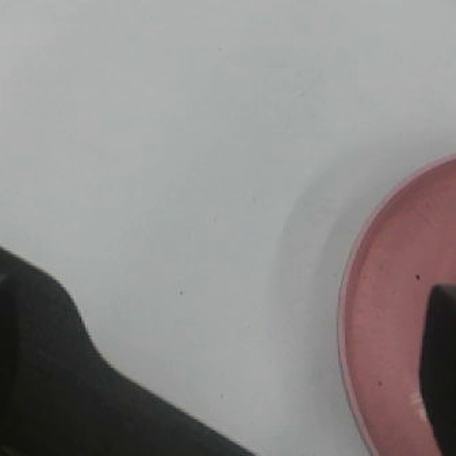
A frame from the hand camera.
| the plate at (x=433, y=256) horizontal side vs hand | right |
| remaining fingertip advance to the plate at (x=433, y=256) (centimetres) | 22 |
